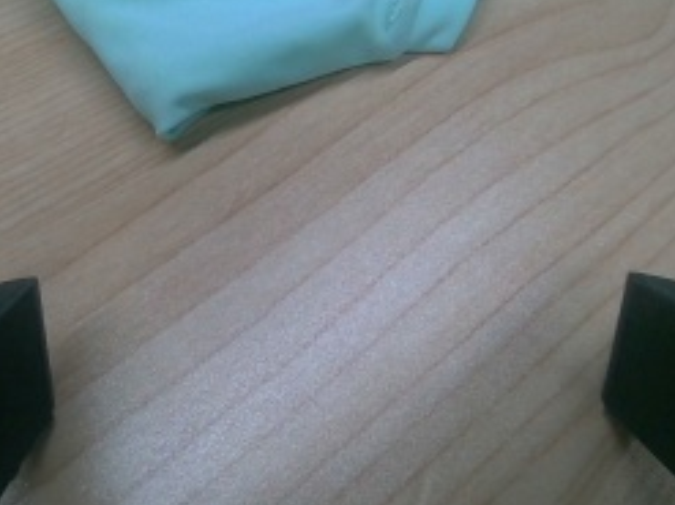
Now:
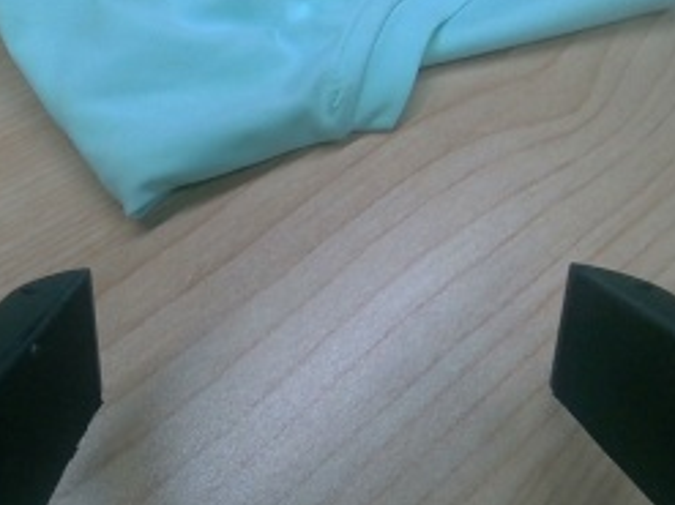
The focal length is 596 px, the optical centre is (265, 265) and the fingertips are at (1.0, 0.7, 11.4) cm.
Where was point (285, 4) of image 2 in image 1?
out of view
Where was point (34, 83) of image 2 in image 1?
out of view
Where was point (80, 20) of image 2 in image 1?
out of view
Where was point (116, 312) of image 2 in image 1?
[146, 242]
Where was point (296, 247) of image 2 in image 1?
[347, 175]
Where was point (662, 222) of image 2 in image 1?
out of view
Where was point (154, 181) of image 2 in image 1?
[189, 98]
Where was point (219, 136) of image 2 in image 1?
[263, 49]
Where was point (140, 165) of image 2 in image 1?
[173, 79]
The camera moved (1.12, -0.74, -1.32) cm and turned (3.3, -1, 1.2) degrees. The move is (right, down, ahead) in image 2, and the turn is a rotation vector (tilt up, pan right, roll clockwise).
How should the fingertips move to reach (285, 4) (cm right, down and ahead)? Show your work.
In image 1: out of view, so can't triangulate
Depth by eye ≈ 15.7 cm
Right of the camera = (x − centre x) × depth ÷ focal length = (285 − 265) × 15.7 ÷ 596 = 0.5 cm
Down from the camera = (y − centre y) × depth ÷ focal length = (4 − 265) × 15.7 ÷ 596 = -6.9 cm
From the fingertips = (right, down, depth) − fingertips = (0.5, -6.9, 15.7) − (1.0, 0.7, 11.4) = (-0.5, -7.6, 4.3) cm
Between the fingers? no
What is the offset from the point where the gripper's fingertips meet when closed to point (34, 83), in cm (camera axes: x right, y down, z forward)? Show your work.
In image 1: out of view, so can't triangulate
Depth by eye ≈ 14.4 cm
Right of the camera = (x − centre x) × depth ÷ focal length = (34 − 265) × 14.4 ÷ 596 = -5.6 cm
Down from the camera = (y − centre y) × depth ÷ focal length = (83 − 265) × 14.4 ÷ 596 = -4.4 cm
From the fingertips = (right, down, depth) − fingertips = (-5.6, -4.4, 14.4) − (1.0, 0.7, 11.4) = (-6.6, -5.1, 3.0) cm
Between the fingers? no
